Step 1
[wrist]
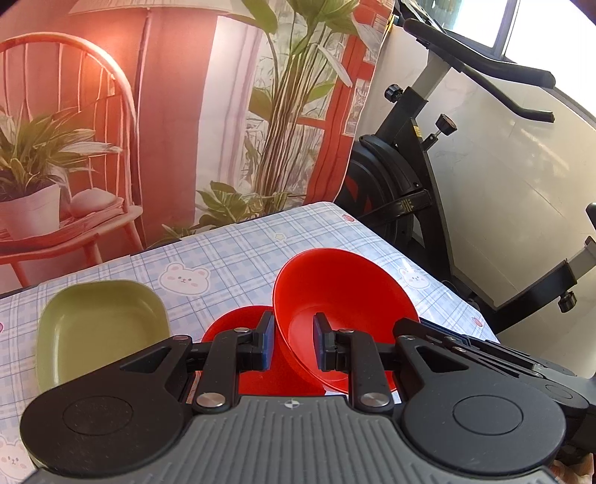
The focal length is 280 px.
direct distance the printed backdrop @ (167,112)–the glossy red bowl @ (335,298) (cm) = 38.5
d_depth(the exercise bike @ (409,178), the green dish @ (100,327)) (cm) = 43.7
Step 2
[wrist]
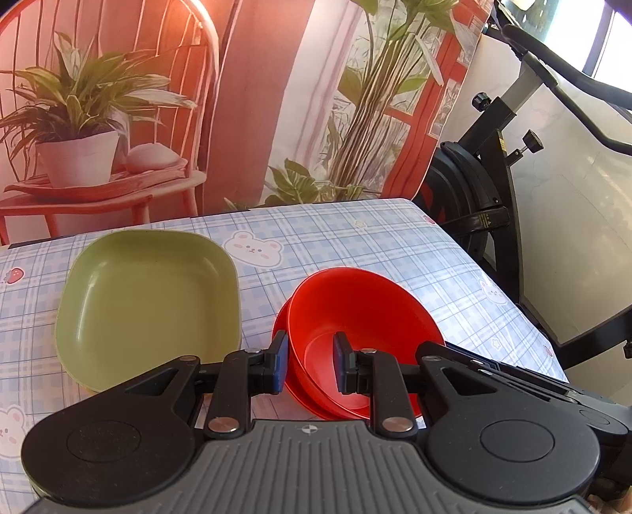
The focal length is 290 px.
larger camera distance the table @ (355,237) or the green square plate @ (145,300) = table
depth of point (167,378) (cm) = 8.1
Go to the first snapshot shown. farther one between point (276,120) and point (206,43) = point (276,120)
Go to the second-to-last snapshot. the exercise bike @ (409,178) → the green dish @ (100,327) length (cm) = 72.7
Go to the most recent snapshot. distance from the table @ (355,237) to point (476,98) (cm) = 56.4
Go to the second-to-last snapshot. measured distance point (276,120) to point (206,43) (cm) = 22.1
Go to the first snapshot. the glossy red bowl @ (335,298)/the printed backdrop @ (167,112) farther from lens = printed backdrop
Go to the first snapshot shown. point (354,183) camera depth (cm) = 82.0
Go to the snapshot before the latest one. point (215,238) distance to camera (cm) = 40.7
